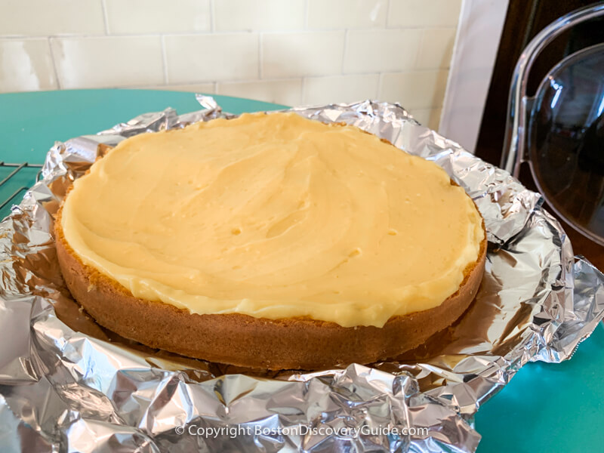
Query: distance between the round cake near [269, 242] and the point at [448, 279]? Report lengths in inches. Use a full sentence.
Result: The direct distance between the round cake near [269, 242] and the point at [448, 279] works out to 3.6 in.
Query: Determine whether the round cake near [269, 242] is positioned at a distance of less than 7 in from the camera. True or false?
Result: false
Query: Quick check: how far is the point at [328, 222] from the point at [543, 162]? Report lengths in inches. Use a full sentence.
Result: Measured in 3D, the distance from the point at [328, 222] to the point at [543, 162] is 8.9 in.
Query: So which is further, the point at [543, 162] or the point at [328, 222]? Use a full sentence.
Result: Of the point at [543, 162] and the point at [328, 222], the one farther from the camera is the point at [543, 162].
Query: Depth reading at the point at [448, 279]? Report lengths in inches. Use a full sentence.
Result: As far as I can tell, the point at [448, 279] is 15.0 in from the camera.
